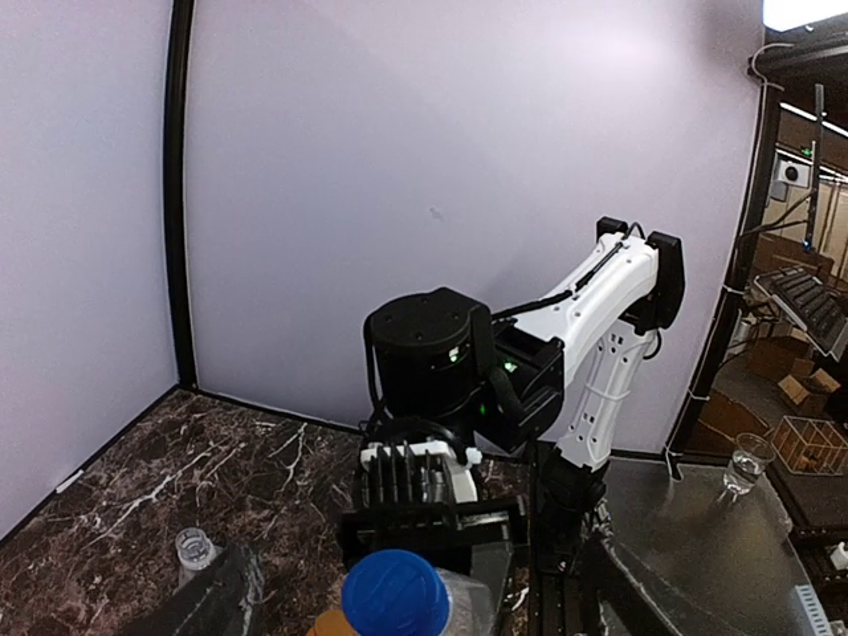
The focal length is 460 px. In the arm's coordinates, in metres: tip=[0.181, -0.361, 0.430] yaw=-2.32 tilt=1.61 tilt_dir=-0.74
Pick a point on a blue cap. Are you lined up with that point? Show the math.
Blue cap: pixel (392, 592)
Where the gripper would land if it went straight down: (410, 634)
Error right in the picture ≈ -0.006 m
Error up in the picture ≈ 0.011 m
Picture right, in the arm's axes = (cos(yaw), sin(yaw)) = (cos(-2.32), sin(-2.32)) = (-0.681, -0.732)
Picture up, in the arm's axes = (-sin(yaw), cos(yaw)) = (0.732, -0.681)
Move = error right × picture right + error up × picture up = -0.006 × (-0.681, -0.732) + 0.011 × (0.732, -0.681) = (0.012, -0.003) m
New position = tip + move = (0.181, -0.361) + (0.012, -0.003) = (0.193, -0.364) m
Distance to move = √(0.012² + (-0.003)²) = 0.012 m
Lined up (within 0.02 m)? 0.012 < 0.02, so yes
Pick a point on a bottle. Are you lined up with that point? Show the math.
Bottle: pixel (195, 550)
Where the gripper would land if it went straight down: (410, 634)
Error right in the picture ≈ -0.162 m
Error up in the picture ≈ 0.149 m
Picture right, in the arm's axes = (cos(yaw), sin(yaw)) = (cos(-2.32), sin(-2.32)) = (-0.681, -0.732)
Picture up, in the arm's axes = (-sin(yaw), cos(yaw)) = (0.732, -0.681)
Move = error right × picture right + error up × picture up = -0.162 × (-0.681, -0.732) + 0.149 × (0.732, -0.681) = (0.219, 0.017) m
New position = tip + move = (0.181, -0.361) + (0.219, 0.017) = (0.400, -0.344) m
Distance to move = √(0.219² + 0.017²) = 0.220 m
Lined up (within 0.02 m)? 0.220 ≥ 0.02, so no
